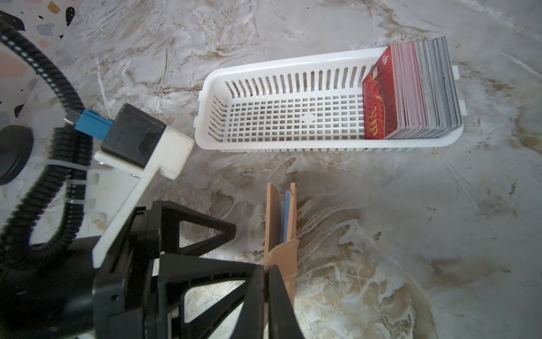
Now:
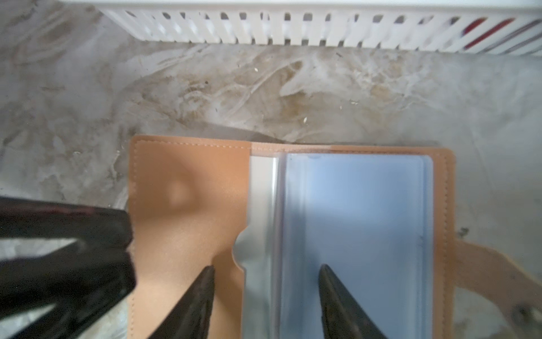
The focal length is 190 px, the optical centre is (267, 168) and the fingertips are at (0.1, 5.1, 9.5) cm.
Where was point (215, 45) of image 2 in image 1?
[255, 152]
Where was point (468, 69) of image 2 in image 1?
[371, 157]
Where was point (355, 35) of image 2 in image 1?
[317, 146]
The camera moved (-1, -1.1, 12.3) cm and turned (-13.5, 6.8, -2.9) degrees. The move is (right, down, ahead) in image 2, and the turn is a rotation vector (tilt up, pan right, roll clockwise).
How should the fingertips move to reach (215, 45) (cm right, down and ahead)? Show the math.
Same point in image 1: (255, 152)
Lens distortion: small, but non-square pixels can throw off triangulation
Depth: about 11.5 cm
Right of the camera: about -3.1 cm
Down from the camera: about -7.0 cm
From the fingertips = (right, down, depth) - fingertips = (-3.1, -7.0, 11.5) - (0.1, 5.1, 9.5) = (-3.2, -12.1, 2.0) cm
Between the fingers? no
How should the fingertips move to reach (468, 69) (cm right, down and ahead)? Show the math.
Same point in image 1: (371, 157)
Lens distortion: small
Without the rotation = (371, 157) rotated by (13.5, -6.8, 2.9) degrees = (348, 117)
Shift in x = 348 - 468 = -120 px
Pixels from centre = 348 - 267 = 81 px
Depth = (focal length * move right - pixels from centre * move ahead) / shift = (190 * (-1) - 81 * 12.3) / (-120) = (-190 - 996.3) / (-120) = -1186.3 / (-120) = 9.9 cm
Right of the camera: about 10.6 cm
Down from the camera: about -4.8 cm
From the fingertips = (right, down, depth) - fingertips = (10.6, -4.8, 9.9) - (0.1, 5.1, 9.5) = (10.5, -9.9, 0.4) cm
Between the fingers? no
